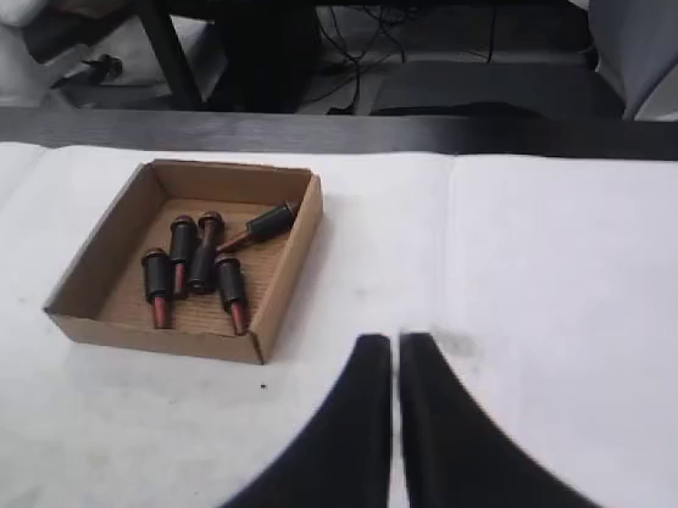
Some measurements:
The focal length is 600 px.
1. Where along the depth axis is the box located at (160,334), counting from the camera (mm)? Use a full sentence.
The distance from the camera to the box located at (160,334) is 397 millimeters.
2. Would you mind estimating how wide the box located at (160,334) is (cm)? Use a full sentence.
The estimated width of the box located at (160,334) is 16.1 centimeters.
